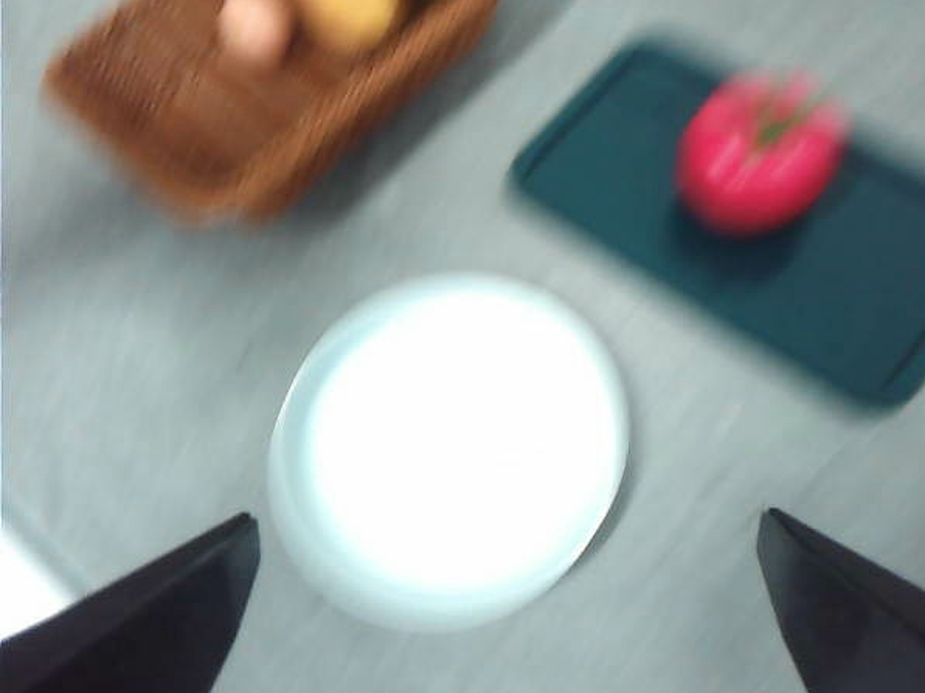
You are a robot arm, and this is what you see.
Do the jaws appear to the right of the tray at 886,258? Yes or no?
no
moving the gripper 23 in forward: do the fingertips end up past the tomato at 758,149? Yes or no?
yes
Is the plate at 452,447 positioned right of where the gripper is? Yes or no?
no
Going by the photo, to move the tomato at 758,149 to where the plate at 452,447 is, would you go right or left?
left
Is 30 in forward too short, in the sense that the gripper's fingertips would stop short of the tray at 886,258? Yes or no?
no
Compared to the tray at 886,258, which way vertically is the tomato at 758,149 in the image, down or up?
up
